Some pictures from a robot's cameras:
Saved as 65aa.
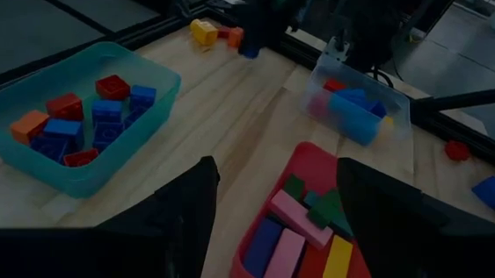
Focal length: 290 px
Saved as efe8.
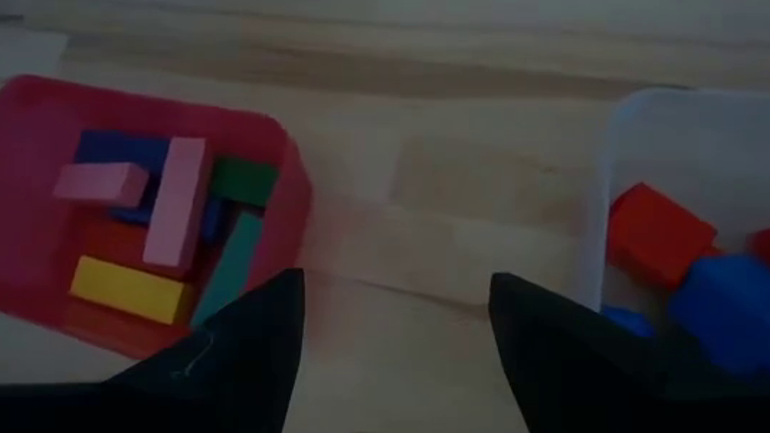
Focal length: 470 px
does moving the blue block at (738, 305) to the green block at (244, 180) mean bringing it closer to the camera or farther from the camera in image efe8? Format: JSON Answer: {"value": "farther"}
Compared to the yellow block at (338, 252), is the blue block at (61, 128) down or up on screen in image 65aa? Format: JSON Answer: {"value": "up"}
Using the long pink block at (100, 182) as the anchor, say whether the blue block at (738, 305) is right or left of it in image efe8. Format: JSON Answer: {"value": "right"}
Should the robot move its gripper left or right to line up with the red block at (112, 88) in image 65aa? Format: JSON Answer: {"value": "left"}
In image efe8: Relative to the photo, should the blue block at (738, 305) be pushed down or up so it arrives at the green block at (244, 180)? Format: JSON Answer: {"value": "up"}
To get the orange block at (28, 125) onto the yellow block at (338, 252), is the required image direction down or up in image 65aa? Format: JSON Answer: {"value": "down"}
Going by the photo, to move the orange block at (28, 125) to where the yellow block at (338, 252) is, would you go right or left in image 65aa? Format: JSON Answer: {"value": "right"}
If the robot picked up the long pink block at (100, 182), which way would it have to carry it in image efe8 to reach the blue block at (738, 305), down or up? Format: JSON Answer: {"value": "down"}
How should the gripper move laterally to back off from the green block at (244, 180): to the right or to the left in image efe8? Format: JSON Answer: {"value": "right"}
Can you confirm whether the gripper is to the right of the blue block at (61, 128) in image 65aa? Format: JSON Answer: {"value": true}
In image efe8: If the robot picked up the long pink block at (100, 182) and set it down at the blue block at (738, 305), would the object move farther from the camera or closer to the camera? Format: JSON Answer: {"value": "closer"}
